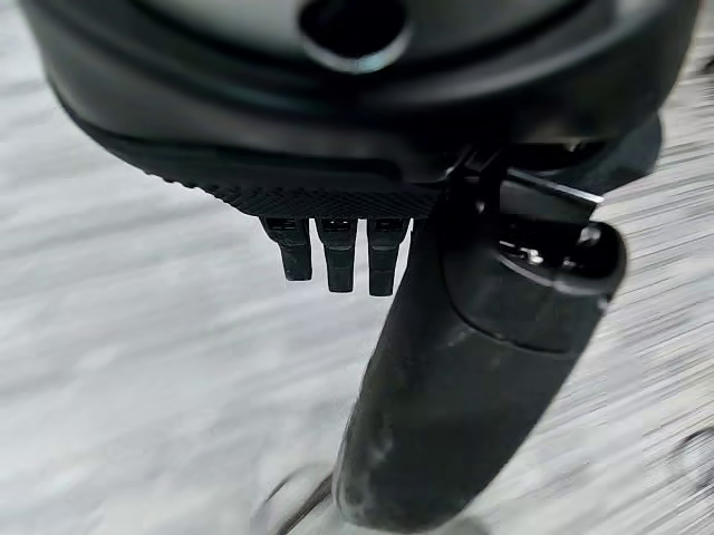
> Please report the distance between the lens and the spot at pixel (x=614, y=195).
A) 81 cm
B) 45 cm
A
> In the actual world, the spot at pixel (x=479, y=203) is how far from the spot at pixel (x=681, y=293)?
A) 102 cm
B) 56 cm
A
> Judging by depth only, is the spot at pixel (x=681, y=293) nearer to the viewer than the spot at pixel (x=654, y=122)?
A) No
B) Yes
A
